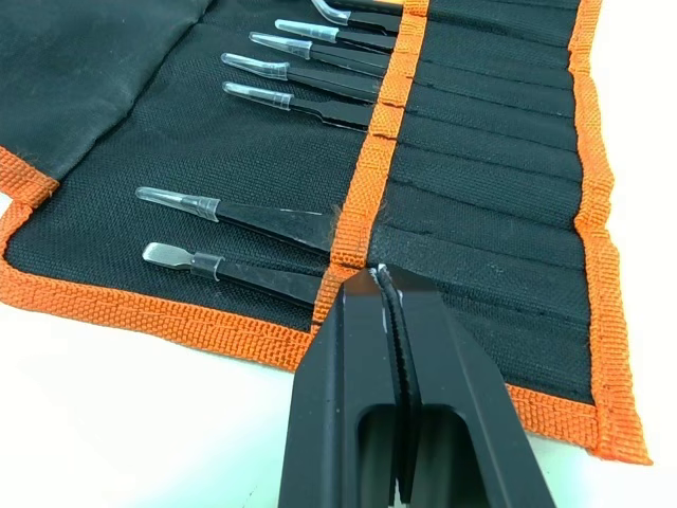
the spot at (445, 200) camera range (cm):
11.7
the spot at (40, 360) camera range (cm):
9.5
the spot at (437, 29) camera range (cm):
14.9
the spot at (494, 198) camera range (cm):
11.4
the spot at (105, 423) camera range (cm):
9.1
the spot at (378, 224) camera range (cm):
11.0
